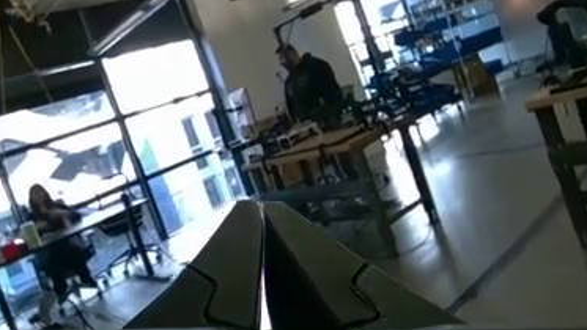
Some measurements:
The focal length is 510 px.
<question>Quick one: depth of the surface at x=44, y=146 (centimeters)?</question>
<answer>It's 431.3 centimeters away.</answer>
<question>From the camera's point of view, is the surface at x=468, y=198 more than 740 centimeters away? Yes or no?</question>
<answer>no</answer>
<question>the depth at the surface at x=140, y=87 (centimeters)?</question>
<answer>The camera is 485.2 centimeters from the surface at x=140, y=87.</answer>
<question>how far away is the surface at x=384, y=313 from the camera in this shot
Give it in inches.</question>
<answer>Estimated at 2.6 inches.</answer>
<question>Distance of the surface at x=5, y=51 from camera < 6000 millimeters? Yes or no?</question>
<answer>yes</answer>
